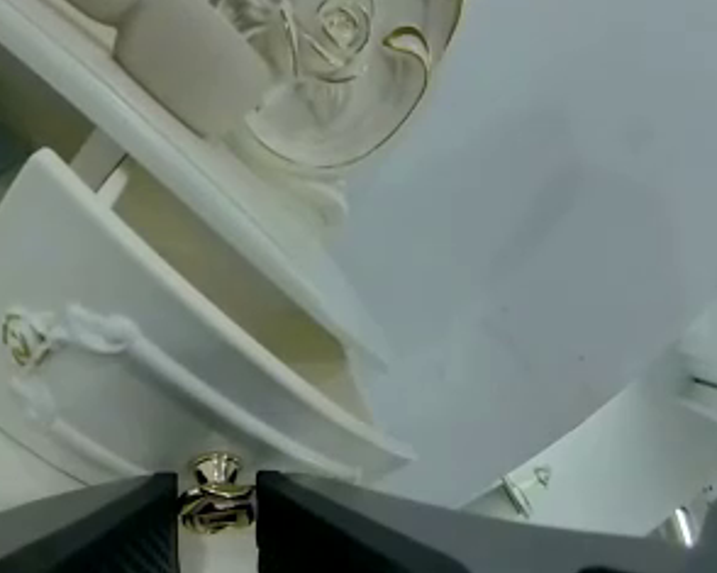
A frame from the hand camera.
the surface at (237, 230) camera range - 118 millimeters
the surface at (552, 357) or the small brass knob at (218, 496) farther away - the surface at (552, 357)
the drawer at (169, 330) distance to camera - 85 millimeters
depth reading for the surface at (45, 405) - 78 millimeters
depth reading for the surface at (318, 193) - 265 millimeters
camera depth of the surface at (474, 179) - 526 millimeters
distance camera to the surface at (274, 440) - 104 millimeters
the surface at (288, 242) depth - 160 millimeters
